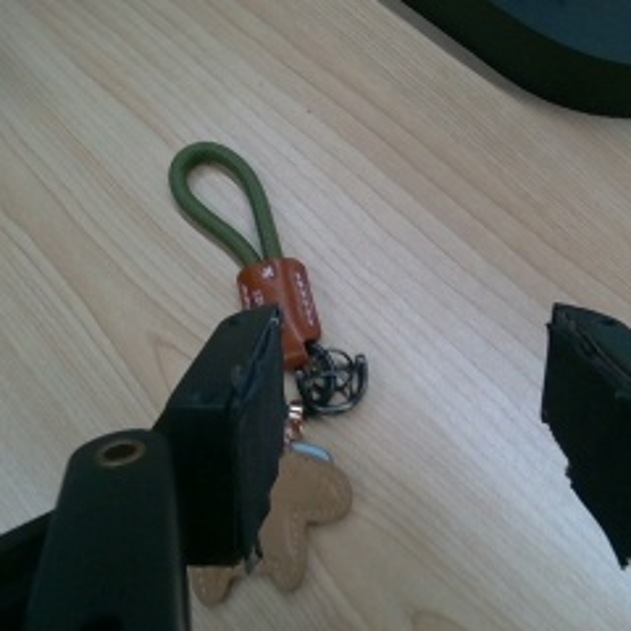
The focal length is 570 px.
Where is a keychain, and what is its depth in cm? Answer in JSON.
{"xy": [332, 374], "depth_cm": 19.5}
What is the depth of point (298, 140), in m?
0.24
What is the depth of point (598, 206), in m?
0.23
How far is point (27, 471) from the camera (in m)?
0.19
